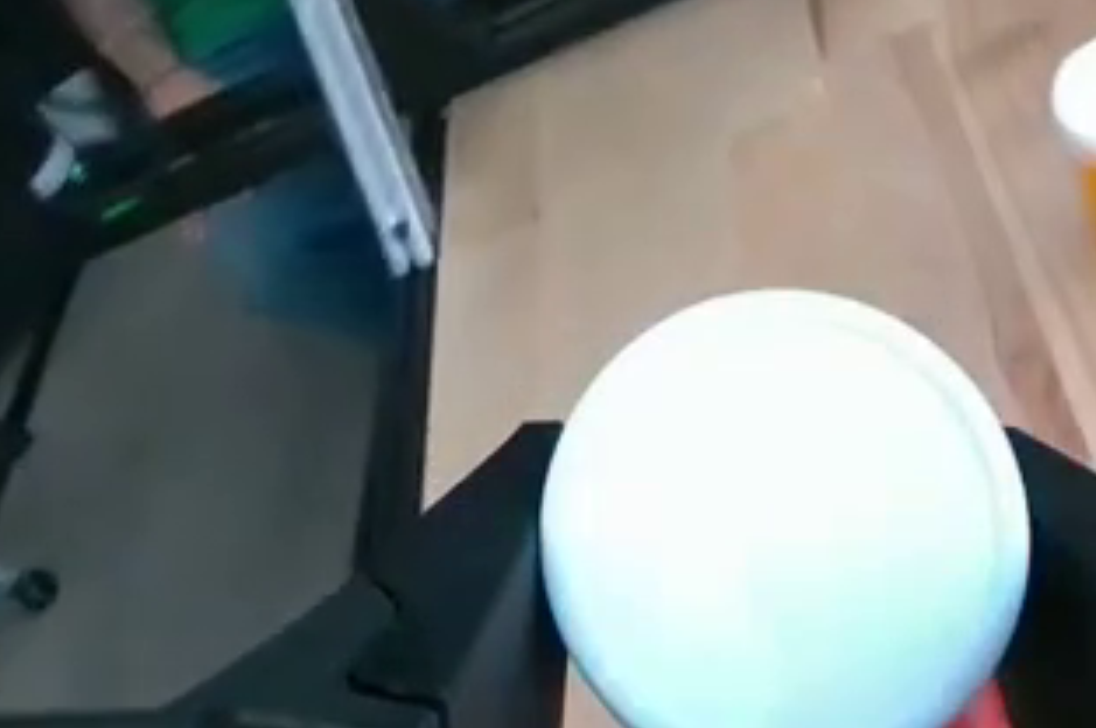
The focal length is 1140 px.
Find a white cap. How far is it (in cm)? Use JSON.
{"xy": [782, 523], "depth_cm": 8.2}
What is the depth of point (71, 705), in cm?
160.7
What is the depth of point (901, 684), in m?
0.078
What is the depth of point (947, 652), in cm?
7.8
